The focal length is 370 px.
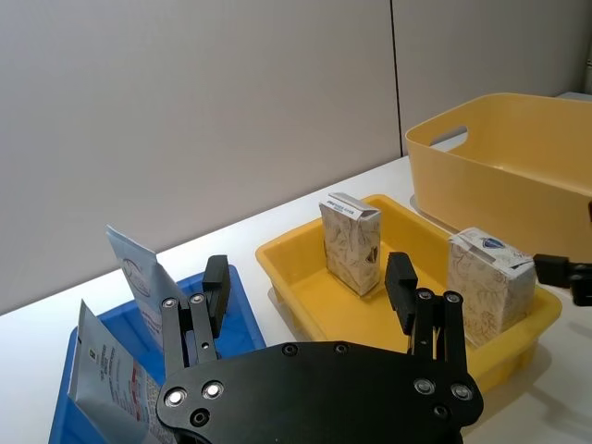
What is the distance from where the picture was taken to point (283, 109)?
0.57m

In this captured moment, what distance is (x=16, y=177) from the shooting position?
0.43 metres

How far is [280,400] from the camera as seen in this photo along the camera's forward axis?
0.333 feet

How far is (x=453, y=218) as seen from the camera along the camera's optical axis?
0.47 metres

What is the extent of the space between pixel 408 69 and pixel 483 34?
0.17 metres

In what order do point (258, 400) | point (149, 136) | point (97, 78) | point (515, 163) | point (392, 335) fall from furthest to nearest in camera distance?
point (515, 163) > point (149, 136) > point (97, 78) > point (392, 335) > point (258, 400)

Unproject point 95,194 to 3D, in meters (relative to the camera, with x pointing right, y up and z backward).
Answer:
(-0.269, 0.039, -0.488)

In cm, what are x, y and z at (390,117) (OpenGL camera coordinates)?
(17.9, 19.9, -68.0)

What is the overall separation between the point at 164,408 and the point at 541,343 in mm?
369

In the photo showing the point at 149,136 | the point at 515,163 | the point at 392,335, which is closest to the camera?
the point at 392,335

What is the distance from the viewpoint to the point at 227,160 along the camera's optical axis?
0.56m

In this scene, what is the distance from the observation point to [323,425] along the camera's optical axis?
0.10 metres

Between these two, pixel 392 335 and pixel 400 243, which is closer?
pixel 392 335

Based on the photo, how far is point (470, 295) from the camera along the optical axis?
1.027 ft

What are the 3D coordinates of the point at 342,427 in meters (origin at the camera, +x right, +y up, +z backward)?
(0.012, -0.054, -0.095)

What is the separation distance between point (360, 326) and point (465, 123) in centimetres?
35.1

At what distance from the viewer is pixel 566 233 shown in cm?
34.3

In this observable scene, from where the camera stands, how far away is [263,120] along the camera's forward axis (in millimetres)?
562

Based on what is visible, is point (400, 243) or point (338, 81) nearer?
point (400, 243)

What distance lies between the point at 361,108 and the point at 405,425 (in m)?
0.61

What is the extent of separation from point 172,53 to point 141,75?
0.05 metres

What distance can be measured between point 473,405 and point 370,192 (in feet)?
1.83
